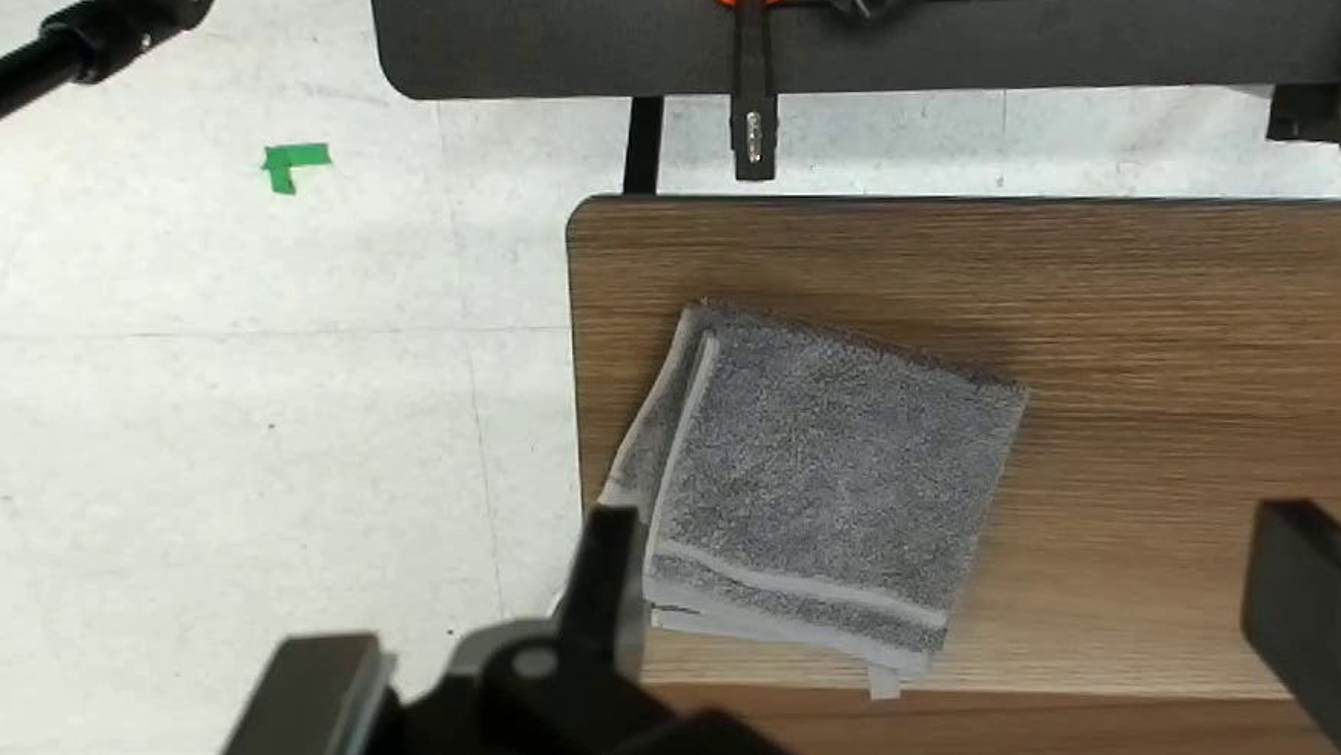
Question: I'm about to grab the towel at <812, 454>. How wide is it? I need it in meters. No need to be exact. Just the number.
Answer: 0.18

